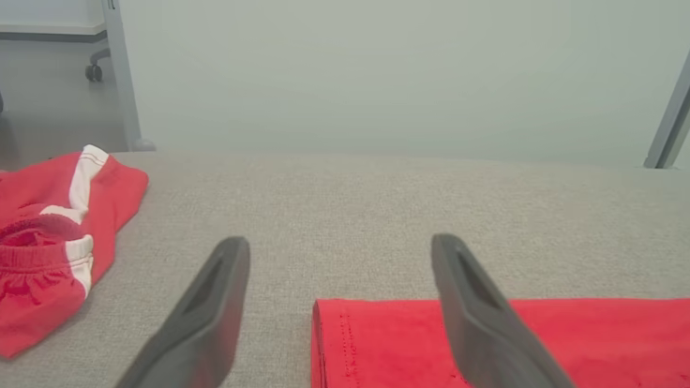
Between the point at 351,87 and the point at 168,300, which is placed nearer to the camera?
the point at 168,300

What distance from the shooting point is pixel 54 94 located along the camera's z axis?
1.916 meters

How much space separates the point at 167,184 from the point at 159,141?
0.464 m

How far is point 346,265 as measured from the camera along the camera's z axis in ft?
1.120

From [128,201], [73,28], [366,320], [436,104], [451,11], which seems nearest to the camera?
[366,320]

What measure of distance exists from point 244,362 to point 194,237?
136mm

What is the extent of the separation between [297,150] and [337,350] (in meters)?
0.647

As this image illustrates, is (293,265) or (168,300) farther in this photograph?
(293,265)

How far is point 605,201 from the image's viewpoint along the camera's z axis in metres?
0.452

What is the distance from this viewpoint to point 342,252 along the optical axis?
35.4 centimetres

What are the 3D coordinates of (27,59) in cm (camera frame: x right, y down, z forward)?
(-164.1, -69.5, 237.6)

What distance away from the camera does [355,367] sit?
0.247m

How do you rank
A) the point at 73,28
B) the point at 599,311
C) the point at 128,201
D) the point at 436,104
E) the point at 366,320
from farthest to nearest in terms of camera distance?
the point at 73,28
the point at 436,104
the point at 128,201
the point at 599,311
the point at 366,320

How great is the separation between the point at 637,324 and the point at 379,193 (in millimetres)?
235

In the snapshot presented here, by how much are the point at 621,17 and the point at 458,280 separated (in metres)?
0.854

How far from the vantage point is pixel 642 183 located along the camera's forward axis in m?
0.499

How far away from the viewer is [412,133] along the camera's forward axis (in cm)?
86.0

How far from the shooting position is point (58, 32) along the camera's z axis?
2.676m

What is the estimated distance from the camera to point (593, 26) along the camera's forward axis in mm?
766

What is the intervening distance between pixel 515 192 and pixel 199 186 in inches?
12.26

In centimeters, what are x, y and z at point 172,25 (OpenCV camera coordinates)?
(-28.6, -27.7, 77.2)

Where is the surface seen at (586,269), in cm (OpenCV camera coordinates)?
(18.5, 5.8, 34.8)

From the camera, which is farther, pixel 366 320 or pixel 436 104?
pixel 436 104
